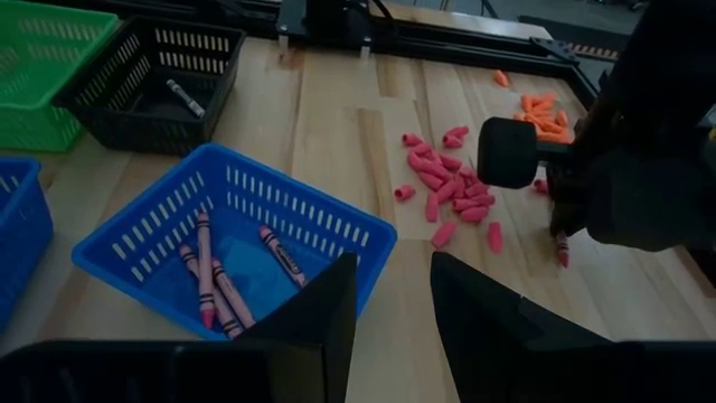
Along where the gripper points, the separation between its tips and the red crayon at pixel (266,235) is 15.1 centimetres.
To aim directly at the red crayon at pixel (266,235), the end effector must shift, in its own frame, down.
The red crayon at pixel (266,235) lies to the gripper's left.
